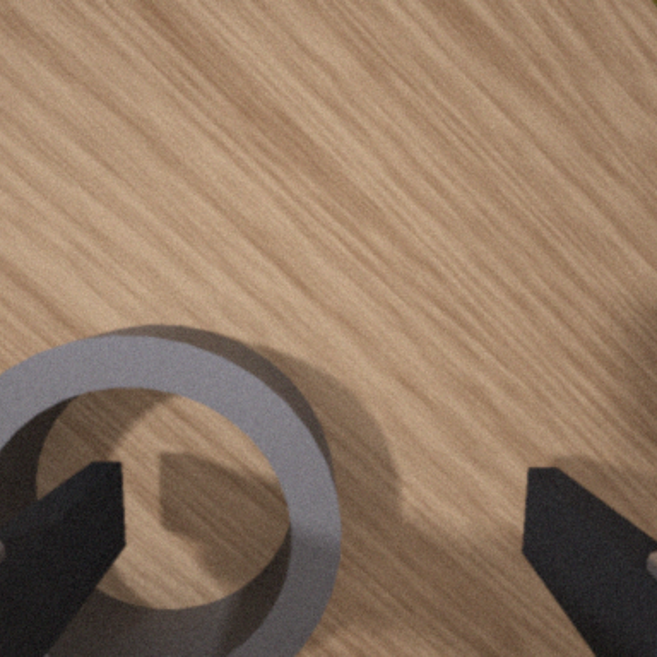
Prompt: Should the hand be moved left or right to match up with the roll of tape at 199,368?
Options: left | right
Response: left

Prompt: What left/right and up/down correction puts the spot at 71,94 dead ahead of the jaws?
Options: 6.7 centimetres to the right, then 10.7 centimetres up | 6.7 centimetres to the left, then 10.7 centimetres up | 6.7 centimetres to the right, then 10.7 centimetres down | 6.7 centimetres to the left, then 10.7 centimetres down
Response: 6.7 centimetres to the left, then 10.7 centimetres up

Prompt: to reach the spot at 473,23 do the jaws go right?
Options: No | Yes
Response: Yes

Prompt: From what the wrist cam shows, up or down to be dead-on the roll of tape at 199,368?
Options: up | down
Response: up

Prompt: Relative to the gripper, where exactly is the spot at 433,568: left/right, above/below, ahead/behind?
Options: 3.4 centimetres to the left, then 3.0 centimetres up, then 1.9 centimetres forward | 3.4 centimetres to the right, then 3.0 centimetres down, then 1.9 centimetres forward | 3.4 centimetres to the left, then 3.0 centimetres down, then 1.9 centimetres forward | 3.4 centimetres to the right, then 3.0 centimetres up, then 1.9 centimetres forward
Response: 3.4 centimetres to the right, then 3.0 centimetres down, then 1.9 centimetres forward

